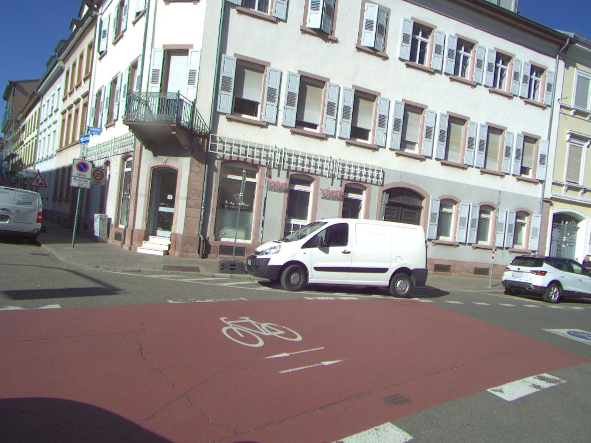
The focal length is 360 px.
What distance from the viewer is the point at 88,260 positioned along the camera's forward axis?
35.9 ft

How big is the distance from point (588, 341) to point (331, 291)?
5.55 metres

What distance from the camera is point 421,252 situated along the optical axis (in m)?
9.71

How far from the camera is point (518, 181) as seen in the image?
17.7 metres

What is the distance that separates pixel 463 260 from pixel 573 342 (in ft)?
34.7

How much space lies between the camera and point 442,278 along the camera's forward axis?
1563 centimetres

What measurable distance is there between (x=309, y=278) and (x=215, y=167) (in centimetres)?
628

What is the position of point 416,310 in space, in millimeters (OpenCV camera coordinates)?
(2713, 1924, 7990)

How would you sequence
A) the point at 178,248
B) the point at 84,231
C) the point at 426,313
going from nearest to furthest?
the point at 426,313, the point at 178,248, the point at 84,231

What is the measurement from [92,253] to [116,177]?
4693 mm

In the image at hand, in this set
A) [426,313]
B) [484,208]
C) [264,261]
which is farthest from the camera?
[484,208]

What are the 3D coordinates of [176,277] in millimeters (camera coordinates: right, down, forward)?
(-3050, 1393, 9487)

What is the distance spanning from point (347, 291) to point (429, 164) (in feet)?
29.0

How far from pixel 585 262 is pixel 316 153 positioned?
1497 centimetres

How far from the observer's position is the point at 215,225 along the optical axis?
1329 centimetres

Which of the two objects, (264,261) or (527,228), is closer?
(264,261)

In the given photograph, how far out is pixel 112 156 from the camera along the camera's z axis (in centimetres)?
1597

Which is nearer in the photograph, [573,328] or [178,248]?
[573,328]

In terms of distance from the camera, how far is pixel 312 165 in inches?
562

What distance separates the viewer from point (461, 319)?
7.49 meters

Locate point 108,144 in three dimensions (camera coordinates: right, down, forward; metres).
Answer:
(-8.28, -3.25, 16.67)

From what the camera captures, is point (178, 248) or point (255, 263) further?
point (178, 248)

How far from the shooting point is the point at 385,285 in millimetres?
9386
